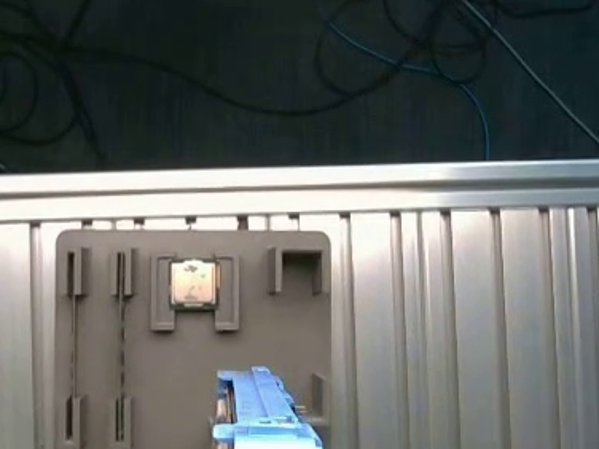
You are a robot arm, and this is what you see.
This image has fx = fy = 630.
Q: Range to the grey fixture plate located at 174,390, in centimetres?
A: 45.3 cm
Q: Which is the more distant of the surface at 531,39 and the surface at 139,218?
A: the surface at 531,39
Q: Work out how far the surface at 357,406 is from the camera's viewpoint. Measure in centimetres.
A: 48.1 cm
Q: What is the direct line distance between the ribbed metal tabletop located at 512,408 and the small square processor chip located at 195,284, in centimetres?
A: 26.2 cm
